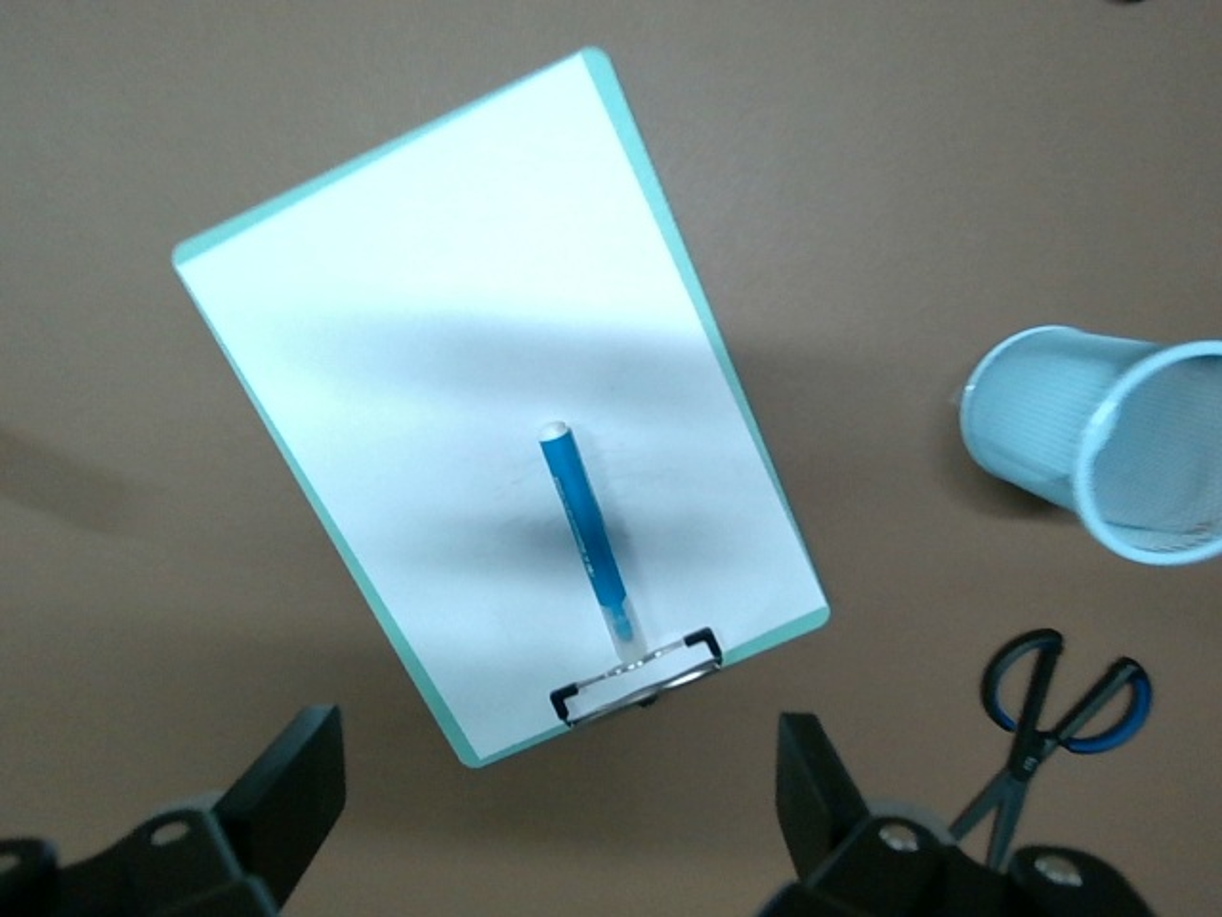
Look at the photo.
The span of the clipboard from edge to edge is 0.222 metres.
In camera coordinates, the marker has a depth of 0.358 metres.
